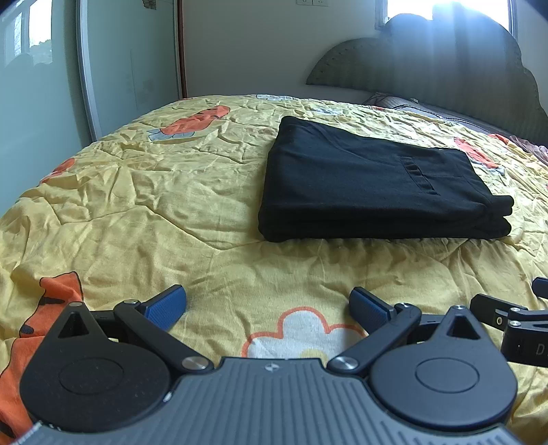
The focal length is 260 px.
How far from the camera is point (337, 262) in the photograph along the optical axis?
172 millimetres

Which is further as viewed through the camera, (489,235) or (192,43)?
(192,43)

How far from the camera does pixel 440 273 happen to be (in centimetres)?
16.1

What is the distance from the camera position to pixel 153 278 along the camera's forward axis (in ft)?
0.51

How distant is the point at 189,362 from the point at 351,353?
0.153ft

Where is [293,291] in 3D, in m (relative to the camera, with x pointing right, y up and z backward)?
(0.014, -0.037, -0.153)

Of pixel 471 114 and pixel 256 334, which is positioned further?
pixel 471 114

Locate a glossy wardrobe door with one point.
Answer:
[41, 86]

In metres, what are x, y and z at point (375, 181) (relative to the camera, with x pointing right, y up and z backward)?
(0.094, 0.044, -0.214)

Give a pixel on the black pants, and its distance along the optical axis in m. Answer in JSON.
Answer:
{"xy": [370, 185], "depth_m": 0.205}

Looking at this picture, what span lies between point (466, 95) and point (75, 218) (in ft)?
5.99

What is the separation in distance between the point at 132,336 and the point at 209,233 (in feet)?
0.40

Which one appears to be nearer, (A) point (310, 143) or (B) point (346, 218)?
(B) point (346, 218)

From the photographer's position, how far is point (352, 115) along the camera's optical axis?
532mm

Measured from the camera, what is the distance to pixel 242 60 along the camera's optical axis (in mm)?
1211

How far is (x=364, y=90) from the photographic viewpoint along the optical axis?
121.0 centimetres

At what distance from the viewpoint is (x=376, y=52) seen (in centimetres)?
105.9

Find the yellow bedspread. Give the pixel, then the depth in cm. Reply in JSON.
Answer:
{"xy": [144, 212], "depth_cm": 21.1}

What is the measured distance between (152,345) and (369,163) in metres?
0.25

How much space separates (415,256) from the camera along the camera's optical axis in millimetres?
175
